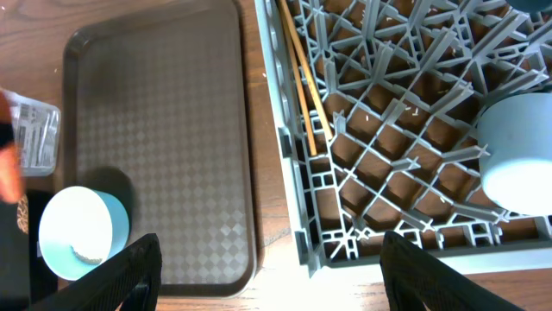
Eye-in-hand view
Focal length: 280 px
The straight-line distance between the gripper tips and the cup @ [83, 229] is 419 mm.
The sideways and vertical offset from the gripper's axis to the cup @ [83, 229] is 277 mm to the left and 195 mm down.
